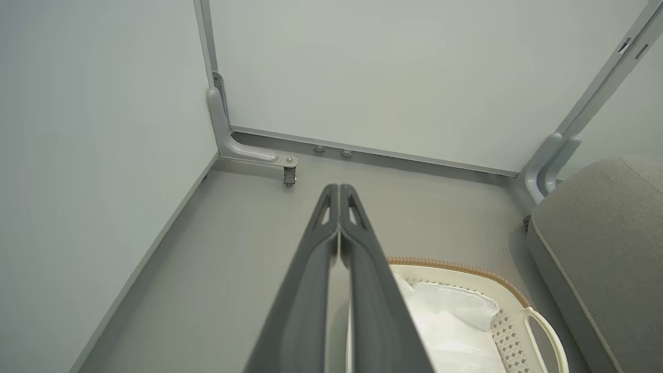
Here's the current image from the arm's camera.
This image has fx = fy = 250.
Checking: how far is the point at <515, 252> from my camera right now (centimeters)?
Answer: ~69.2 centimeters
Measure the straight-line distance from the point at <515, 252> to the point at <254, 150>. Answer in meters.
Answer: ~0.796 meters
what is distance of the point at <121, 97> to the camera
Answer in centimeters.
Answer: ~35.1 centimeters
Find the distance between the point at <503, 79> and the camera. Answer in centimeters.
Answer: ~64.7 centimeters
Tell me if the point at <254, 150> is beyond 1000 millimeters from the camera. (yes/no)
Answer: No
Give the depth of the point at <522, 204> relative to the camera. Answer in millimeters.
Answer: ~854 millimeters
